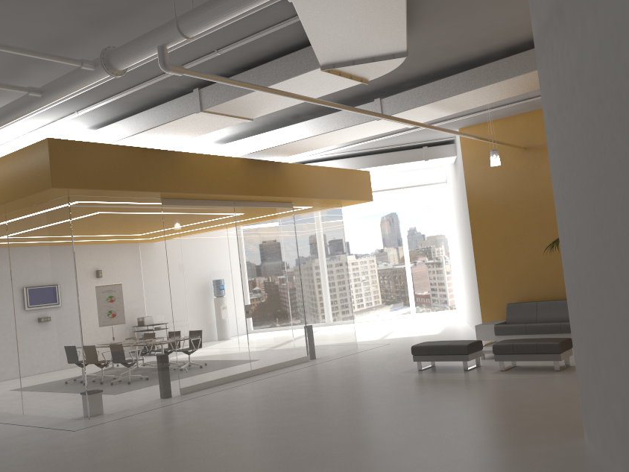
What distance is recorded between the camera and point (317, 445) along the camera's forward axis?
665 cm

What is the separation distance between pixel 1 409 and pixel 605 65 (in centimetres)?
1063

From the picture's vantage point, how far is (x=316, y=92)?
8720mm

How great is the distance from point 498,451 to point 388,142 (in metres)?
9.89

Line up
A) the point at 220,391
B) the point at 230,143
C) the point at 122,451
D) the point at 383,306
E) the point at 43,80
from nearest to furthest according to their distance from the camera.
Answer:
the point at 122,451 → the point at 43,80 → the point at 220,391 → the point at 230,143 → the point at 383,306

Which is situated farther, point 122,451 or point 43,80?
point 43,80

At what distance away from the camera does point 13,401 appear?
35.3 feet

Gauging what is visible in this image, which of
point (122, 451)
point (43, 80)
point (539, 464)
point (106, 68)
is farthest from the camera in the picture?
point (43, 80)

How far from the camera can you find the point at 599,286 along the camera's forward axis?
16.1ft

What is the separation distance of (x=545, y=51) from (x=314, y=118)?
20.9ft

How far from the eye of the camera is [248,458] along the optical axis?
641cm

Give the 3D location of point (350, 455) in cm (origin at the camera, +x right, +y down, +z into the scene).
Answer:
(34, 206, 617)

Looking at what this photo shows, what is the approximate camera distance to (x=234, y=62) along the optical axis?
8377mm

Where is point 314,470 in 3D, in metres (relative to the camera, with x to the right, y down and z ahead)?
(0.00, 2.07, 5.81)

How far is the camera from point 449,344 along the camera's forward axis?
1044 cm

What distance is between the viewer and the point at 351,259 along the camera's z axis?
73.8ft

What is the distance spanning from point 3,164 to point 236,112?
143 inches

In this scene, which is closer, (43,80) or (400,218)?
(43,80)

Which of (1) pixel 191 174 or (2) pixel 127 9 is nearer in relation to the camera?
(2) pixel 127 9

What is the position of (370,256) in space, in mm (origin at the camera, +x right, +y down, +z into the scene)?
(1876, 684, 22395)

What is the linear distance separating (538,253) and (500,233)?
2.85 feet

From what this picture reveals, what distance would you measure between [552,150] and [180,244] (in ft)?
22.8

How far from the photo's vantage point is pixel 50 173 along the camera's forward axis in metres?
8.96
